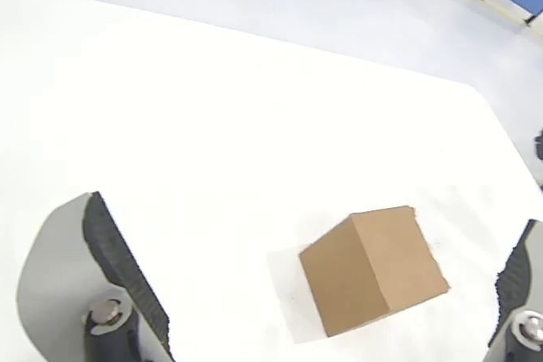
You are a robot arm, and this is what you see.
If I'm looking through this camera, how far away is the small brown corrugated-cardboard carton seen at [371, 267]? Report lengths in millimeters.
296mm

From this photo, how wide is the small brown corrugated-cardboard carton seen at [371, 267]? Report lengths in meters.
0.109m

